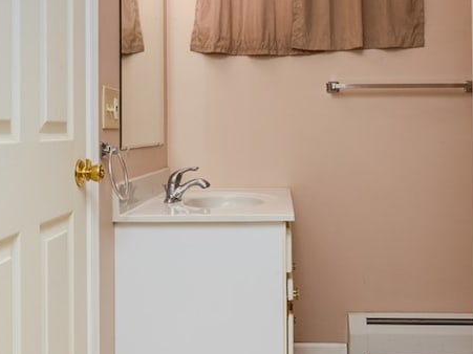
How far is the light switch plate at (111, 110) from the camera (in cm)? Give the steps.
Edges: (110, 87), (110, 130)
Physical size ≈ 13.1 cm
Size in pixels = 130 - 87 = 43 px
Focal length ≈ 670 px
Depth = focal length · physical size / size in pixels = 670 · 13.1 / 43 = 204.1 cm
